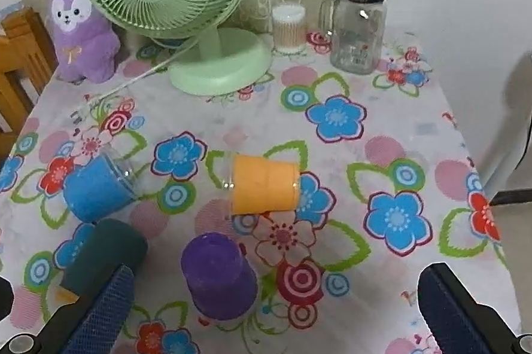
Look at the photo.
<question>If the blue cup seen at (x=97, y=187) is towed to the left on screen, is it being pulled toward the orange cup seen at (x=264, y=185)?</question>
<answer>no</answer>
<question>If a person has spotted the orange cup seen at (x=264, y=185), is looking leftward in the picture the right advice for finding the blue cup seen at (x=97, y=187)?</question>
<answer>yes</answer>
